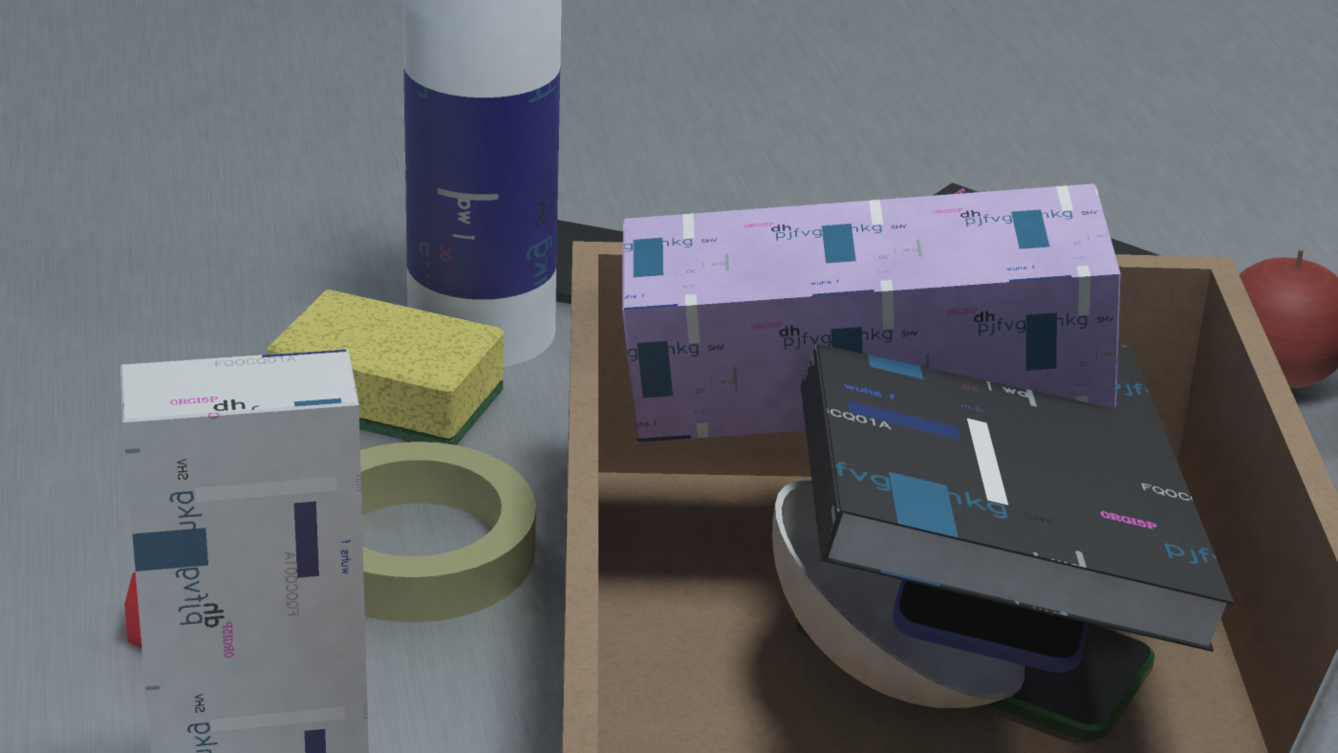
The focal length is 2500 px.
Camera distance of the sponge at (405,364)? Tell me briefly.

The sponge at (405,364) has a depth from the camera of 119.2 cm.

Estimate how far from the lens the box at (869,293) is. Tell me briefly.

The box at (869,293) has a depth from the camera of 101.2 cm.

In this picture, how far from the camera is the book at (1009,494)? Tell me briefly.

The book at (1009,494) appears at a camera distance of 94.7 cm.

